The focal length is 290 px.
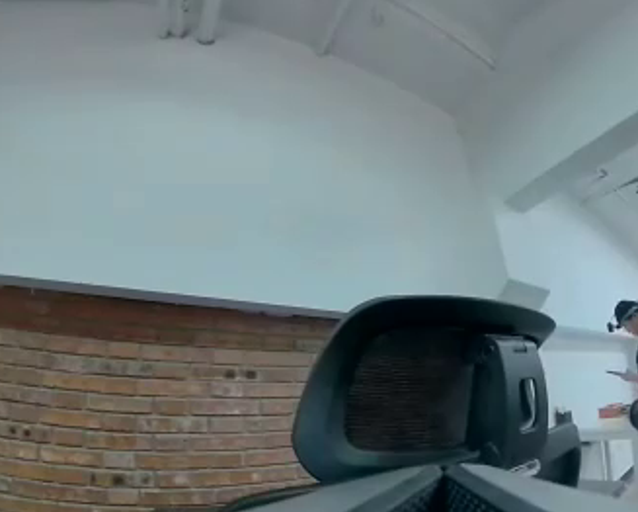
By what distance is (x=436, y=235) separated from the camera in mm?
1395

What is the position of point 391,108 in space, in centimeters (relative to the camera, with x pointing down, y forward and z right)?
(-92.7, 175.5, 39.0)

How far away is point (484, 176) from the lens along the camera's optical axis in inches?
61.06

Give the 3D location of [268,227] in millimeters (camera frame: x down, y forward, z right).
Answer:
(-107, 1180, -192)

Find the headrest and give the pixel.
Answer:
(416,385)

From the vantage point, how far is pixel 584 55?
3.166 feet

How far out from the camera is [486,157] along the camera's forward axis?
61.43 inches

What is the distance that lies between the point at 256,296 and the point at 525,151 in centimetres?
146.9

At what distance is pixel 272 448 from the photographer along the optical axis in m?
0.915

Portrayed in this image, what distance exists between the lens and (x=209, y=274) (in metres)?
1.048

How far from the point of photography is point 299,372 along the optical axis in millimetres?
1060

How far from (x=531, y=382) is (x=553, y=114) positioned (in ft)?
5.222

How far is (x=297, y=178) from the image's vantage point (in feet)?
4.315

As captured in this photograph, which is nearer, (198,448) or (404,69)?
(198,448)

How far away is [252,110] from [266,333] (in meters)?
1.008

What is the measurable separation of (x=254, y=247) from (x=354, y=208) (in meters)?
0.467

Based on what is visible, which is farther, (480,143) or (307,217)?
(480,143)

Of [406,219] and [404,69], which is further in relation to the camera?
[404,69]
